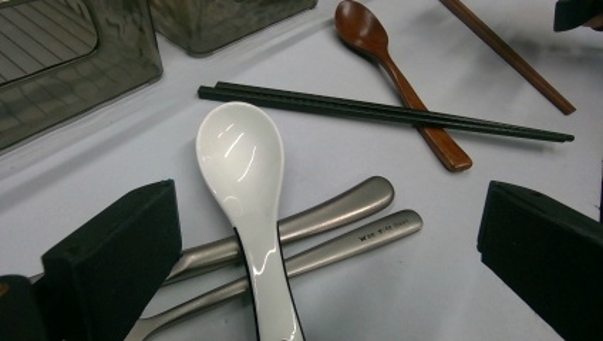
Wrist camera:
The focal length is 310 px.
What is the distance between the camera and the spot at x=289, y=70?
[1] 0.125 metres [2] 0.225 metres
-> 2
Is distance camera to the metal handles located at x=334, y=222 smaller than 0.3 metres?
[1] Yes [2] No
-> 1
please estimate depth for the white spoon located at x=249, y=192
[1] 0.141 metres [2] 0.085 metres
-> 1
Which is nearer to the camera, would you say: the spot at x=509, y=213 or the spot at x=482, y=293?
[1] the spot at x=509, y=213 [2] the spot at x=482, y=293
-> 1
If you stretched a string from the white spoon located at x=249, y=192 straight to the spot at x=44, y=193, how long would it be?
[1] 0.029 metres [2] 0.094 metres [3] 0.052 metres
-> 2
